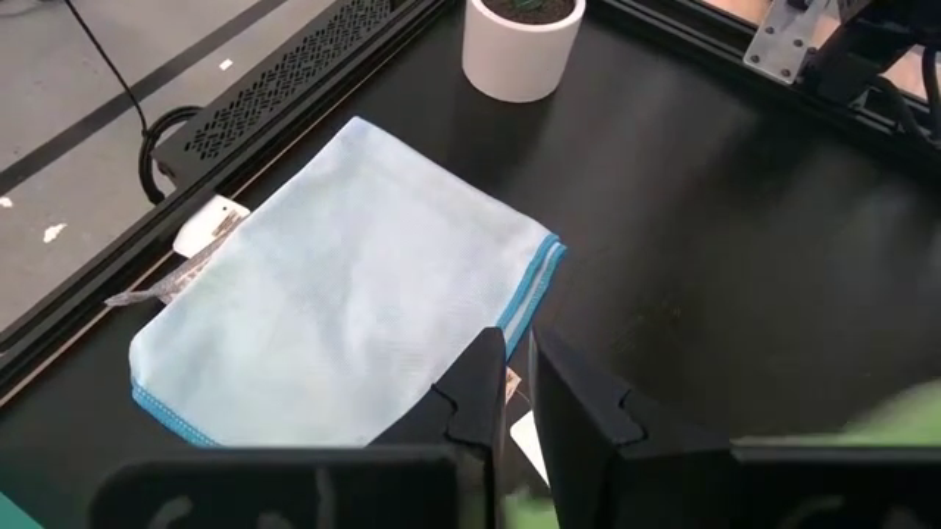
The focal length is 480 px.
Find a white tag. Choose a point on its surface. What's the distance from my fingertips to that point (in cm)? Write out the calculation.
Where the fingertips would meet: pixel (518, 352), depth: about 11.0 cm
White tag: pixel (221, 212), depth: about 34.0 cm
Ahead = object depth - fingertip depth = 34.0 - 11.0 = 23.0 cm
Right of the fingertips: about -19.2 cm
Down from the fingertips: about -6.0 cm
Distance = sqrt(ahead^2 + right^2 + down^2) = sqrt(23.0^2 + (-19.2)^2 + (-6.0)^2) = 30.6 cm
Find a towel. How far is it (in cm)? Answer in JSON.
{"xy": [380, 262], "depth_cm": 30.3}
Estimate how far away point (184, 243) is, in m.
0.33
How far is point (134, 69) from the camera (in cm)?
154.7
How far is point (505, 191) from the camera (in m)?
0.38
